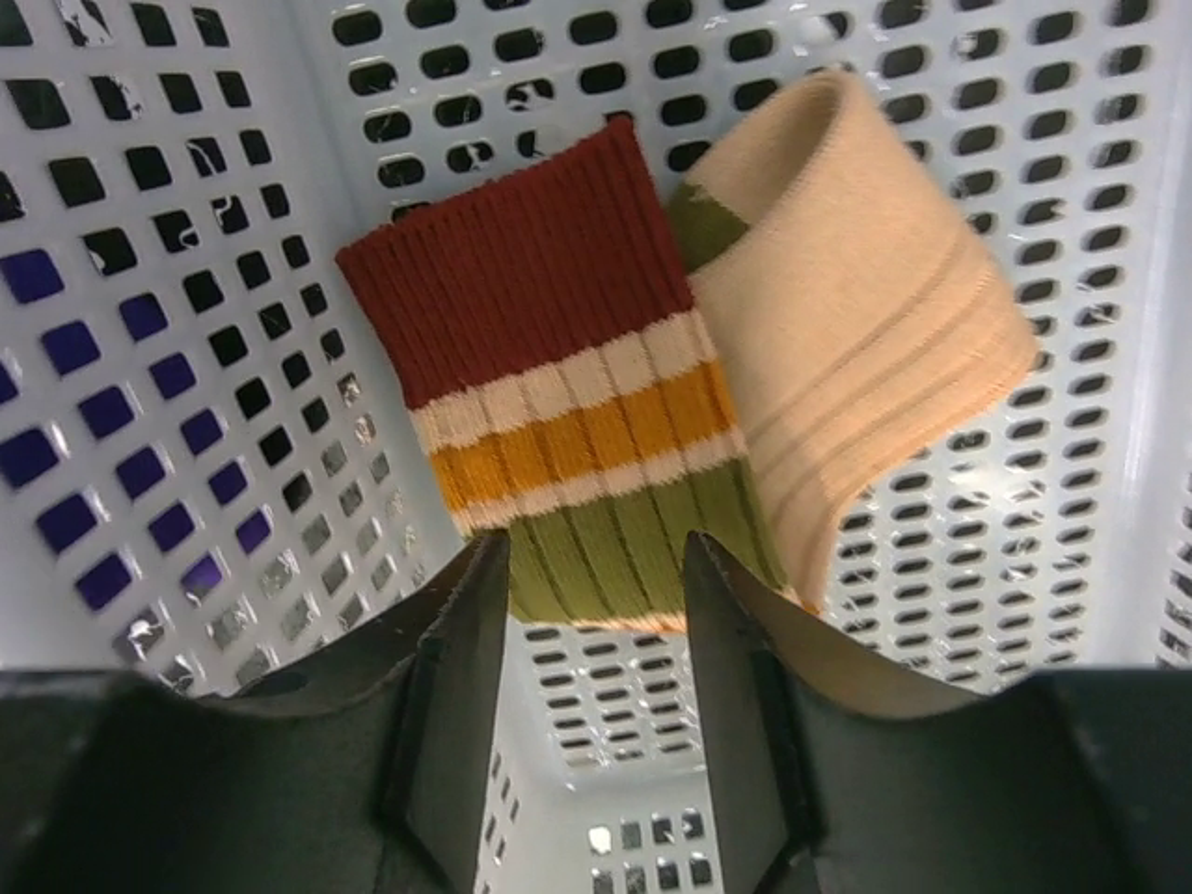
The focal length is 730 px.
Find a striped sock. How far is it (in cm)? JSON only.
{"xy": [528, 302], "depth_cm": 15.6}
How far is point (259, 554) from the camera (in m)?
0.14
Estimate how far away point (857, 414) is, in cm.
16.6
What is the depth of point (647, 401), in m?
0.16
